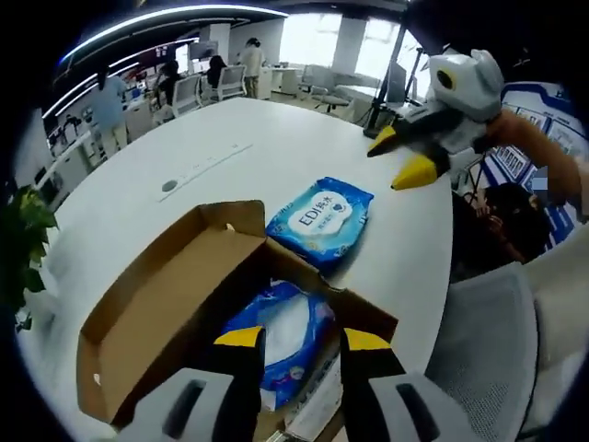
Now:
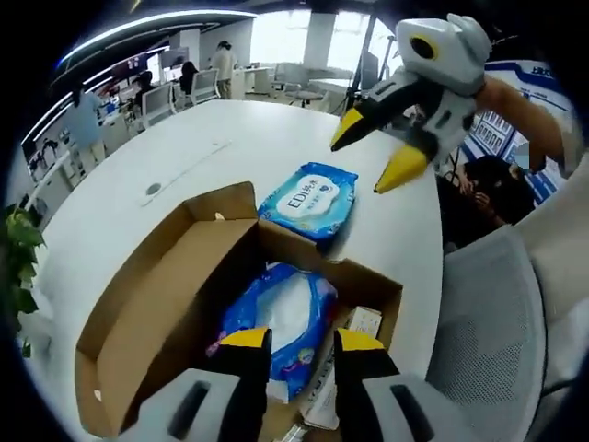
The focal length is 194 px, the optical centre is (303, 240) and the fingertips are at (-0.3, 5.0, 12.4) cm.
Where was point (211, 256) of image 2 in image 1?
[218, 268]
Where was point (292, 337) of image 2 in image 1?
[286, 354]
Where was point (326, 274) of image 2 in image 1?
[326, 299]
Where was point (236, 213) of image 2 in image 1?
[246, 228]
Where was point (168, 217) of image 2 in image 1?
[182, 220]
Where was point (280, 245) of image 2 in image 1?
[285, 265]
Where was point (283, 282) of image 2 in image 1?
[285, 301]
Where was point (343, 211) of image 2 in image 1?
[353, 233]
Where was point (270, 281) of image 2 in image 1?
[272, 298]
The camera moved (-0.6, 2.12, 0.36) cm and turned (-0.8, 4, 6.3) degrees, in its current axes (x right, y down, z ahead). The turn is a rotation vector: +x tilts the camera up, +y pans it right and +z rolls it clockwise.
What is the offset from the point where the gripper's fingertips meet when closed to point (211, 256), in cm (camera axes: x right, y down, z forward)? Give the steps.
Same point in image 1: (218, 268)
Lens distortion: too large to triangulate
Estimated depth ≈ 16.6 cm
Right of the camera ≈ -8.6 cm
Down from the camera ≈ 1.5 cm
Offset = (right, down, depth) - fingertips = (-8.6, 1.5, 16.6) - (-0.3, 5.0, 12.4) = (-8.3, -3.5, 4.2) cm
Between the fingers? no
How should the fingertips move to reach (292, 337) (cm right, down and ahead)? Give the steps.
Same point in image 1: (286, 354)
Lens distortion: too large to triangulate
Estimated depth ≈ 15.8 cm
Right of the camera ≈ -1.0 cm
Down from the camera ≈ 8.6 cm
Offset = (right, down, depth) - fingertips = (-1.0, 8.6, 15.8) - (-0.3, 5.0, 12.4) = (-0.7, 3.6, 3.4) cm
Between the fingers? no
